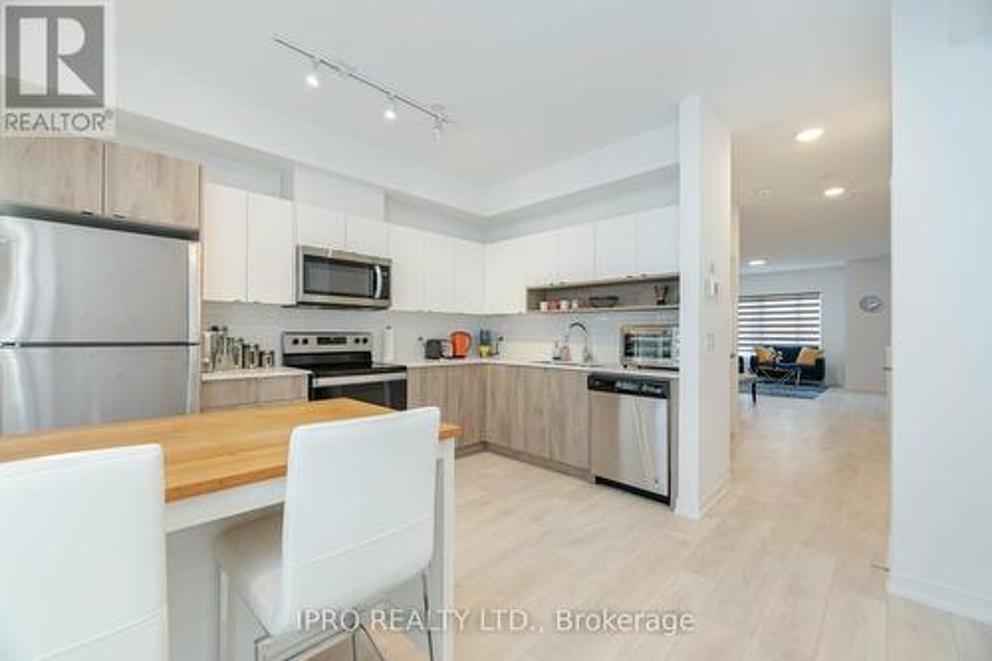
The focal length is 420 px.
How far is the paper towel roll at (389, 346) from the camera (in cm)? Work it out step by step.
Endpoints: (388, 324), (390, 362)
Physical size ≈ 35.6 cm
Apparent size = √((390 - 388)² + (362 - 324)²) = 38 px
Distance = focal length × physical size / apparent size = 420 × 35.6 / 38 = 393.5 cm
